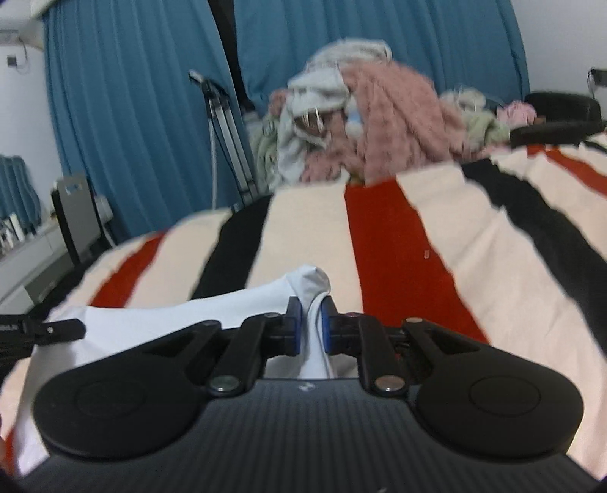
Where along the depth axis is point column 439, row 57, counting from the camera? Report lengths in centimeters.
118.0 cm

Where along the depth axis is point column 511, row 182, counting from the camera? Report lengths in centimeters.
34.9 cm

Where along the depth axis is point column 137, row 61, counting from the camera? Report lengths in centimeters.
118.1 cm

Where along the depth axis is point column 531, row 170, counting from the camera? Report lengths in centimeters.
35.4 cm

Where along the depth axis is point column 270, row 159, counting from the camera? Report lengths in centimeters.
122.8 cm

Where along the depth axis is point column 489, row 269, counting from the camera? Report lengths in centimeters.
23.1 cm

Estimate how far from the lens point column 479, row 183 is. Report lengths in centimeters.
37.6 cm

